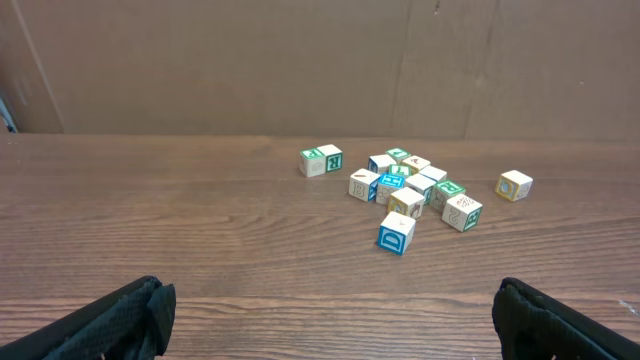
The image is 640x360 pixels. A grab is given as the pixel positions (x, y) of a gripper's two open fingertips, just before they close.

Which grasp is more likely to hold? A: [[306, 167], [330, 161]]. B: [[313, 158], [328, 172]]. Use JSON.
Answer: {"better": "B", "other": "too_narrow"}

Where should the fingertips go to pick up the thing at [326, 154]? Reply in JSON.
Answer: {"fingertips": [[295, 169], [346, 163]]}

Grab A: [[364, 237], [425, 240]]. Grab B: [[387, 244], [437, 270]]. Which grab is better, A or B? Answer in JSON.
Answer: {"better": "A", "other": "finger_hits_object"}

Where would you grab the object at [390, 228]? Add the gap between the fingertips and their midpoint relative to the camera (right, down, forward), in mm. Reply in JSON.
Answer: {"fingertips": [[374, 230], [418, 248]], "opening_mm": 52, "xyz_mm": [83, 65, 360]}

